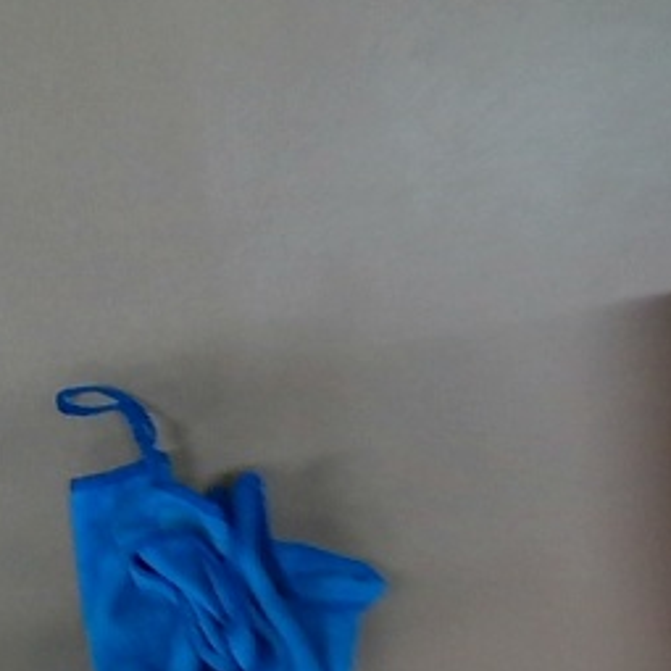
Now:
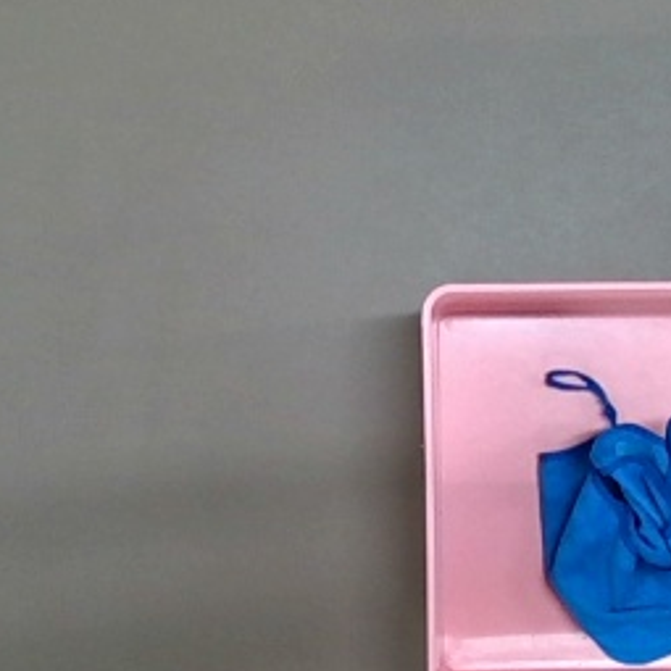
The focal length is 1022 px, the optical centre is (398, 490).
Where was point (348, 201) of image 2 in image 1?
[583, 142]
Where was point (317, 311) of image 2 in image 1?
[546, 302]
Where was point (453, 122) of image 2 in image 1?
out of view
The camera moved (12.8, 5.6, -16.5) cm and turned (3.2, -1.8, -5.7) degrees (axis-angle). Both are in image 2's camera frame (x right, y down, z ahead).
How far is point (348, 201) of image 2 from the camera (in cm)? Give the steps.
In image 1: (583, 142)
Lens distortion: small
Without the rotation = (583, 142) rotated by (-3.2, 1.8, 5.7) degrees = (644, 224)
Shift in x = 644 - 348 = 296 px
Pixels from centre = 644 - 398 = 246 px
Depth = (focal length * move right - pixels from centre * move ahead) / shift = (1022 * 12.8 - 246 * (-16.5)) / 296 = (13081.6 - (-4059)) / 296 = 17140.6 / 296 = 57.9 cm
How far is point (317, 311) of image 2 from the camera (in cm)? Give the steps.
In image 1: (546, 302)
Lens distortion: small
Without the rotation = (546, 302) rotated by (-3.2, 1.8, 5.7) degrees = (593, 377)
Shift in x = 593 - 317 = 276 px
Pixels from centre = 593 - 398 = 195 px
Depth = (focal length * move right - pixels from centre * move ahead) / shift = (1022 * 12.8 - 195 * (-16.5)) / 276 = (13081.6 - (-3217.5)) / 276 = 16299.1 / 276 = 59.1 cm
